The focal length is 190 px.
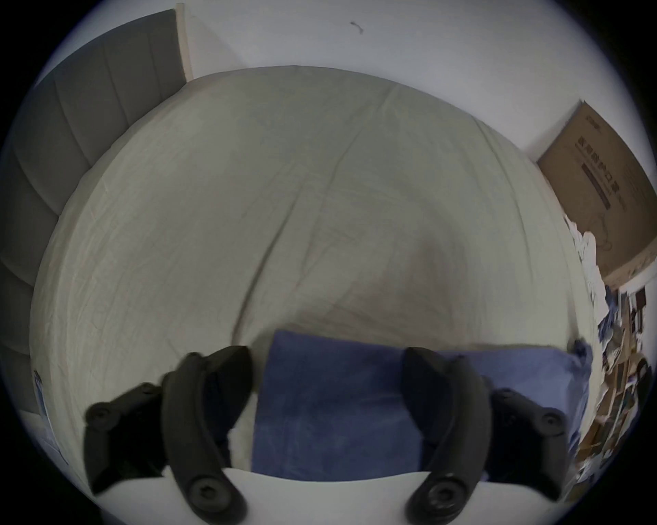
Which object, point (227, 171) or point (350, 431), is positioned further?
point (227, 171)

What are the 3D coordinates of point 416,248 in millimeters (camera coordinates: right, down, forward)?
(70, -12, 144)

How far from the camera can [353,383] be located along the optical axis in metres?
0.10

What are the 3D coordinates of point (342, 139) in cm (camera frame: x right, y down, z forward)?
(1.6, -14.2, 19.4)

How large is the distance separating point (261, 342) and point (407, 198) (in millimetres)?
168

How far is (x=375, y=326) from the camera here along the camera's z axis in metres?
0.12

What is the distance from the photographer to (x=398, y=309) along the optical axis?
12.2 centimetres

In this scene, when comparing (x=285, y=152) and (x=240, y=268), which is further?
(x=285, y=152)

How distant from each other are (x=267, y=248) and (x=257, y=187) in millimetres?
61

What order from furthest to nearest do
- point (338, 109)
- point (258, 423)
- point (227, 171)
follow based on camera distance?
point (338, 109), point (227, 171), point (258, 423)

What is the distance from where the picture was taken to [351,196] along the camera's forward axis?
157mm

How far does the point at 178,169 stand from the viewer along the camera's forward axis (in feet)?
0.51

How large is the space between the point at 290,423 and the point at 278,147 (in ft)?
0.78

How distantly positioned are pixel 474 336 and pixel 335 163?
0.649ft

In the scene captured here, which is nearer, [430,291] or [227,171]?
[430,291]

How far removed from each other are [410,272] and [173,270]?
0.577 feet

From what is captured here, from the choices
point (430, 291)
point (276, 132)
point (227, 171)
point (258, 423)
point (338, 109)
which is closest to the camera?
point (258, 423)

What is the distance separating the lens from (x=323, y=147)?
0.601 ft

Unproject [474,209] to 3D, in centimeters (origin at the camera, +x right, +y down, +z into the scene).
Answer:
(16.8, -6.2, 17.7)

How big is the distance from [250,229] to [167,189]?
11.8cm

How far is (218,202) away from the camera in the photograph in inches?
5.58

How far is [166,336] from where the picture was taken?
0.10 meters

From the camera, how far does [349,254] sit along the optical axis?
135mm
